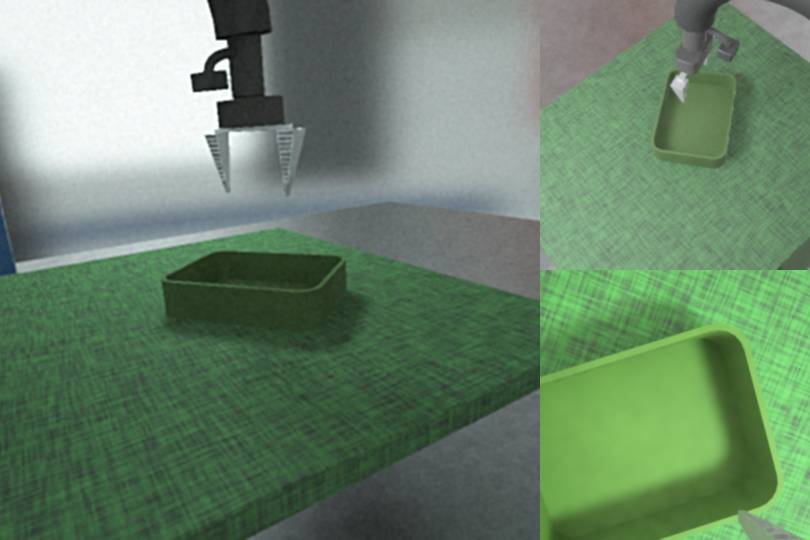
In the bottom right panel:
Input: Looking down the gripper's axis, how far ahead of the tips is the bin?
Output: 16.3 centimeters
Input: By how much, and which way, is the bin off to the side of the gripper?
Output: 0.9 centimeters right
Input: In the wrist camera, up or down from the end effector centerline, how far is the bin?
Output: 0.6 centimeters up
